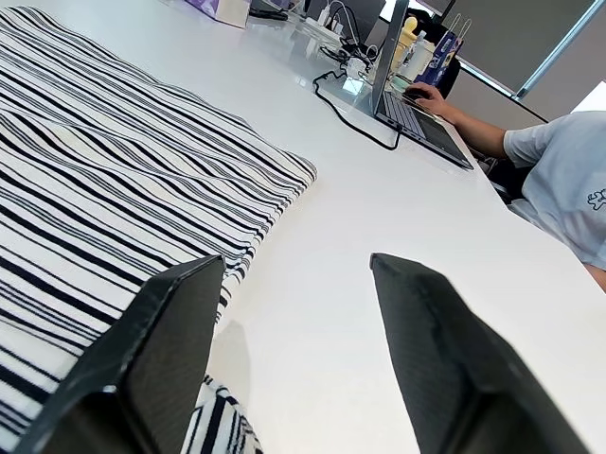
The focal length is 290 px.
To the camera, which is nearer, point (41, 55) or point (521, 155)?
point (41, 55)

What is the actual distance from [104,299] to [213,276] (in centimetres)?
7.6

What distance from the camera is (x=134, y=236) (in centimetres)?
16.4

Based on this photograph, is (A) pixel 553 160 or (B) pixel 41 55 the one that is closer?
(B) pixel 41 55

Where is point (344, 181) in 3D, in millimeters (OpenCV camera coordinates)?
(49, -72, 331)

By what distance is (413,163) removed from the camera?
498 millimetres

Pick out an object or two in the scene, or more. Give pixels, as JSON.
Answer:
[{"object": "open laptop", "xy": [415, 114]}]

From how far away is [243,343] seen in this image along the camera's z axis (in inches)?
5.93

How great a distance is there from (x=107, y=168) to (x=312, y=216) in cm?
15.5

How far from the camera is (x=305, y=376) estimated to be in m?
0.153

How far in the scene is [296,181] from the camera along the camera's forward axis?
28.0cm

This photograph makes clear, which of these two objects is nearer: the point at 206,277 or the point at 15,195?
the point at 206,277

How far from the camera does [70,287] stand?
0.433ft

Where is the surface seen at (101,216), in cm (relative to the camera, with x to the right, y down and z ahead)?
(-11.4, -1.6, 16.4)

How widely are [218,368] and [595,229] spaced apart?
1021 millimetres

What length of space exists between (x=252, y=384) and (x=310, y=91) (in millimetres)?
518

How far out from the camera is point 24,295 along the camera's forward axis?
0.396ft

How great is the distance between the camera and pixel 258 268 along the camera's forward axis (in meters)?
0.189
